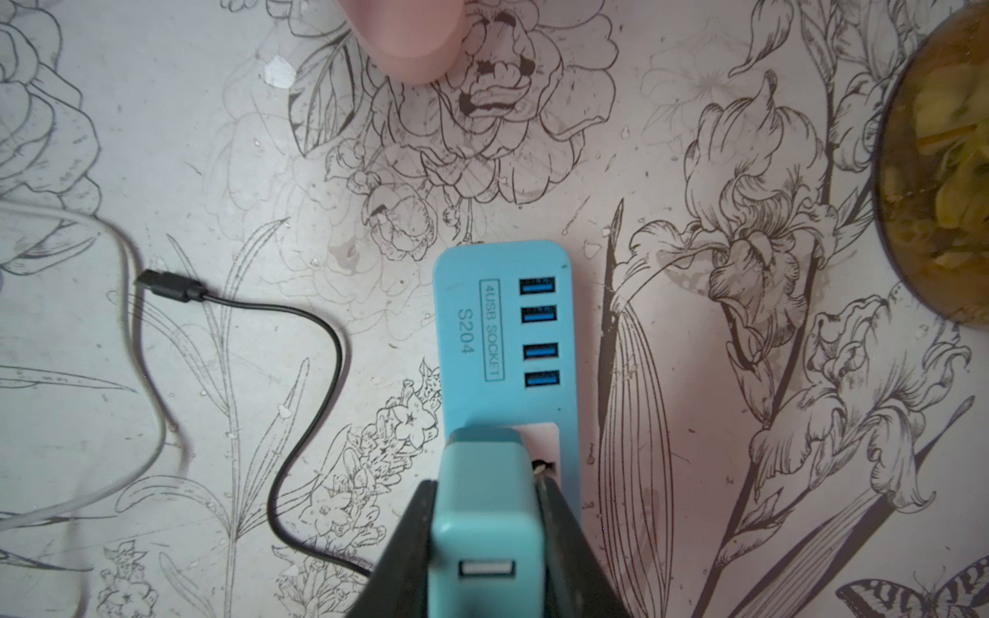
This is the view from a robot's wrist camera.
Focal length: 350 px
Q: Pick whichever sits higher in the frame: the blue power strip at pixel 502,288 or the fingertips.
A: the blue power strip at pixel 502,288
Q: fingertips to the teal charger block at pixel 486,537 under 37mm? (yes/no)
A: yes
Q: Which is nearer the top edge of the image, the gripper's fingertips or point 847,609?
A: the gripper's fingertips
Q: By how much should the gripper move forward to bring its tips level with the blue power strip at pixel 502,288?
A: 47mm
